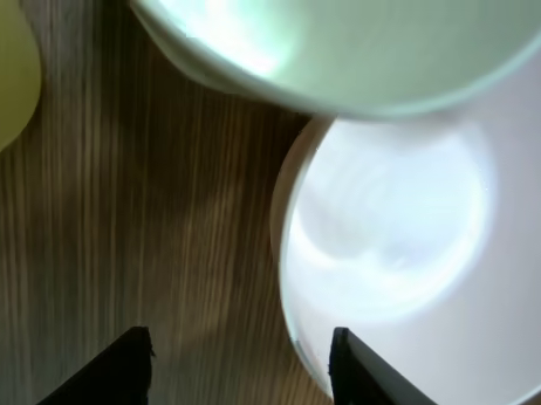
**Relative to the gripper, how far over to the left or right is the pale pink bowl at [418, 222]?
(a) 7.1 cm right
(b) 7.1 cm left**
a

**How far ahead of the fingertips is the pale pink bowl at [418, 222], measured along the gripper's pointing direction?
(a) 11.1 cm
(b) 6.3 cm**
b

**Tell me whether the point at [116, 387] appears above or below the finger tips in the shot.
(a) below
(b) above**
a

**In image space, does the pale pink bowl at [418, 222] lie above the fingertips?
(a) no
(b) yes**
b

